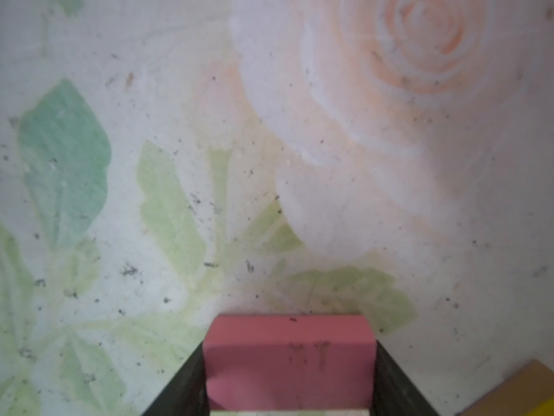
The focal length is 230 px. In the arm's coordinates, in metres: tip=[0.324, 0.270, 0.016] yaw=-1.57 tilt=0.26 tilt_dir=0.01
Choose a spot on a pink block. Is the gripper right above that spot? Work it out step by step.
Pink block: at (279, 363)
Going straight down, the gripper lands at: (288, 353)
Error right in the image ~ -0.003 m
Error up in the image ~ 0.010 m (measured in the arm's xy plane; from this camera angle, the point appears below the landing spot)
Image right, in the arm's axes = (cos(yaw), sin(yaw)) = (cos(-1.57), sin(-1.57)) = (0.001, -1.000)
Image up, in the arm's axes = (-sin(yaw), cos(yaw)) = (1.000, 0.001)
Move = error right * image right + error up * image up = -0.003 * (0.001, -1.000) + 0.010 * (1.000, 0.001) = (0.010, 0.003) m
Target = tip + move = (0.324, 0.270) + (0.010, 0.003) = (0.334, 0.273) m
Length of the move = sqrt(0.010**2 + 0.003**2) = 0.010 m
Lined up (within 0.02 m)? 0.010 < 0.02, so yes
